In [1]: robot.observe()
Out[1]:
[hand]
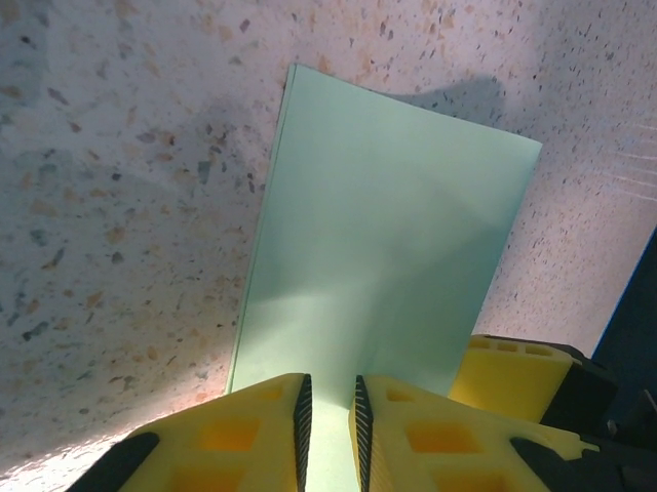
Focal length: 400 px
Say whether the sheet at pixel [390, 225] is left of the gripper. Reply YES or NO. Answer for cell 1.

NO

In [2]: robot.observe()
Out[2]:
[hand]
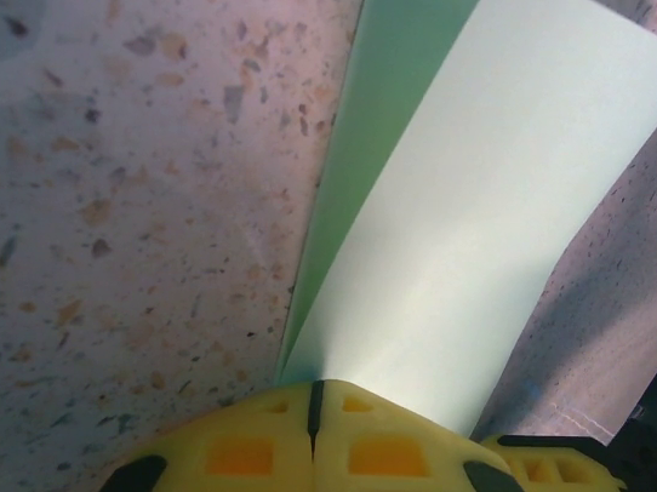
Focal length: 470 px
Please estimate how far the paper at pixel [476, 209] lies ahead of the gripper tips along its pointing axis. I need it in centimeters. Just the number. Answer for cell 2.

2.4

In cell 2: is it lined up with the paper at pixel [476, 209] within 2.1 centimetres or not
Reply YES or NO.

NO

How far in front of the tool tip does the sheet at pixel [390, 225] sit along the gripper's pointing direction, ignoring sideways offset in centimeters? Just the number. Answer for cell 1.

3.6

